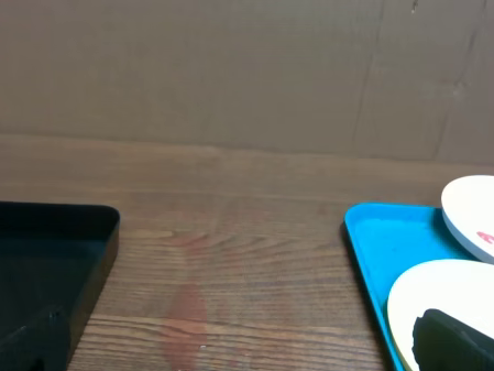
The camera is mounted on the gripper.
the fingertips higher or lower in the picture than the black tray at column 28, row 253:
lower
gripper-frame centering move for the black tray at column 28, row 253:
21.3 centimeters left and 13.1 centimeters down
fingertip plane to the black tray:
22.2 centimeters
